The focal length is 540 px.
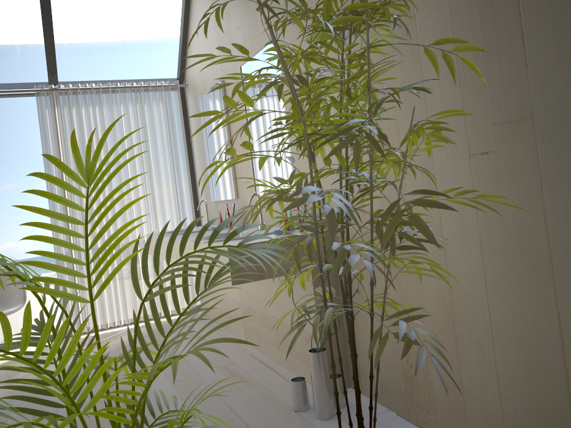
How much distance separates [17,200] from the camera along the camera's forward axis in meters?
13.7

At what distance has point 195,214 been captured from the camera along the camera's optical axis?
5.03 metres

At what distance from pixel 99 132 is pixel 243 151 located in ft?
5.23

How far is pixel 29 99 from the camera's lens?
1381 centimetres

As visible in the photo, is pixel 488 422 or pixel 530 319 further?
pixel 488 422

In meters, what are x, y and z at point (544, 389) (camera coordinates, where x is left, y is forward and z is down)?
(-0.74, 1.58, 0.50)

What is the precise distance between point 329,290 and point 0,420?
2.25m

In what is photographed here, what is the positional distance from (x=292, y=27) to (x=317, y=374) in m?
1.69

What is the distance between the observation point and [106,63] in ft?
47.0

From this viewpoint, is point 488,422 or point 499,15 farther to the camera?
point 488,422

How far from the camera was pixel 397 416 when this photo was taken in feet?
7.59

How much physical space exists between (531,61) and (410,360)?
49.4 inches

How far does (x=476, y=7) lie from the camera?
62.9 inches

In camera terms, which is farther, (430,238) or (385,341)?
(385,341)

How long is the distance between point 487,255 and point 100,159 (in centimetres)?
368

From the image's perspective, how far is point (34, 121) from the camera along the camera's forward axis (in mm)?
13853

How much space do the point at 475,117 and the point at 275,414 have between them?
5.21ft

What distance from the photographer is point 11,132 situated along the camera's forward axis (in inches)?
538

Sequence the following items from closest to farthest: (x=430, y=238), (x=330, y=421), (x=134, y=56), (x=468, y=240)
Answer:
(x=430, y=238)
(x=468, y=240)
(x=330, y=421)
(x=134, y=56)

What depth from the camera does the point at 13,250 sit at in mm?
13685

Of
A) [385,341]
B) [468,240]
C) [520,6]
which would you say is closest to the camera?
[385,341]

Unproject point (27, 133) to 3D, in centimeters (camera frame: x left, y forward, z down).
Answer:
(657, 1380, -204)

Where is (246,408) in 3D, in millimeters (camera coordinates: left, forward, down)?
(182, 2615, 912)
